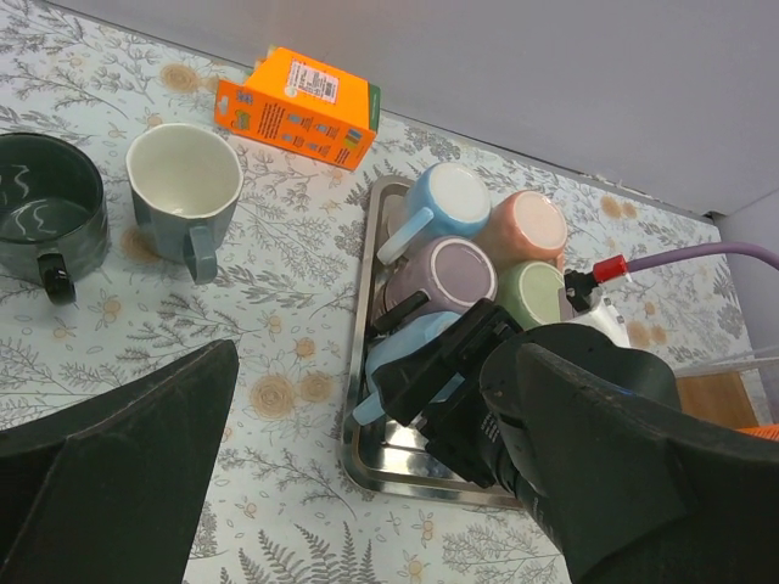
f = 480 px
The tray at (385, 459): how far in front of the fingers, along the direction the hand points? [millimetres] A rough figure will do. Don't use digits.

eighty-seven millimetres

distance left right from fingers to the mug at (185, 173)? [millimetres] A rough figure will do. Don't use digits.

left by one hundred sixty-two millimetres

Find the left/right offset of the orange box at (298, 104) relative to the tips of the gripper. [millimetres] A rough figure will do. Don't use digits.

left by eighty-one millimetres

